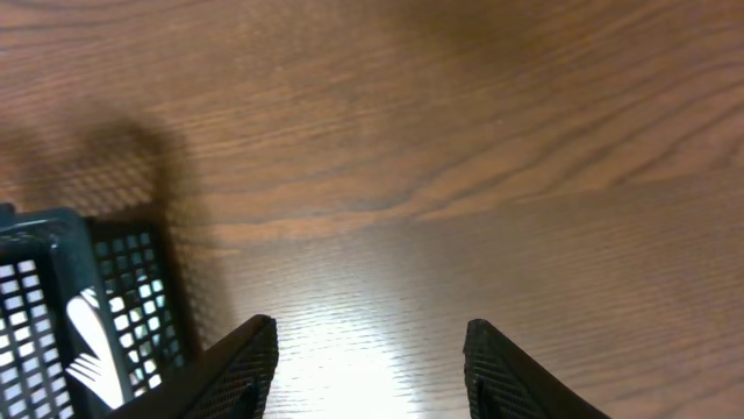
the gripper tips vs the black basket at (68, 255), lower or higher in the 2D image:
lower
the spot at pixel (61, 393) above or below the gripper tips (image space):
below
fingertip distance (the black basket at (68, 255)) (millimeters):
333
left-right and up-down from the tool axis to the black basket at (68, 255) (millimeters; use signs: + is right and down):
[-253, 95]
